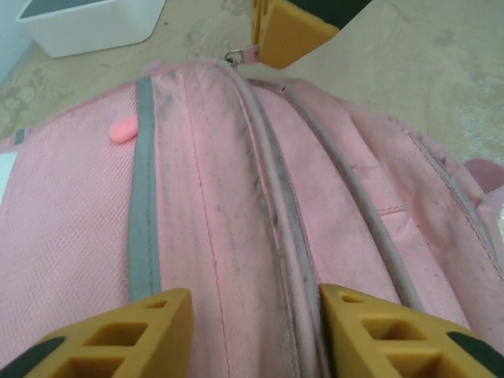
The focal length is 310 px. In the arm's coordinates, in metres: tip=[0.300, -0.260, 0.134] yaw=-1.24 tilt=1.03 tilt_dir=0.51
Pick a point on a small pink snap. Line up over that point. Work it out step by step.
Small pink snap: pixel (123, 130)
Where the gripper would land: (254, 301)
Gap right in the image ~ -0.067 m
Gap up in the image ~ 0.084 m
Image right, in the arm's axes = (cos(yaw), sin(yaw)) = (cos(-1.24), sin(-1.24)) = (0.325, -0.946)
Image up, in the arm's axes = (-sin(yaw), cos(yaw)) = (0.946, 0.325)
Move = gap right * image right + gap up * image up = -0.067 * (0.325, -0.946) + 0.084 * (0.946, 0.325) = (0.058, 0.091) m
New position = tip + move = (0.300, -0.260) + (0.058, 0.091) = (0.358, -0.169) m
Length of the move = sqrt(0.058**2 + 0.091**2) = 0.108 m
Lined up before the move (within 0.02 m)? 0.108 >= 0.02, so no
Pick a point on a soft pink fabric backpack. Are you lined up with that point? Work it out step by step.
Soft pink fabric backpack: pixel (253, 192)
Where the gripper would land: (254, 301)
Gap right in the image ~ 0.001 m
Gap up in the image ~ 0.038 m
Image right, in the arm's axes = (cos(yaw), sin(yaw)) = (cos(-1.24), sin(-1.24)) = (0.325, -0.946)
Image up, in the arm's axes = (-sin(yaw), cos(yaw)) = (0.946, 0.325)
Move = gap right * image right + gap up * image up = 0.001 * (0.325, -0.946) + 0.038 * (0.946, 0.325) = (0.036, 0.011) m
New position = tip + move = (0.300, -0.260) + (0.036, 0.011) = (0.336, -0.249) m
Length of the move = sqrt(0.036**2 + 0.011**2) = 0.038 m
Lined up (within 0.02 m)? 0.038 >= 0.02, so no
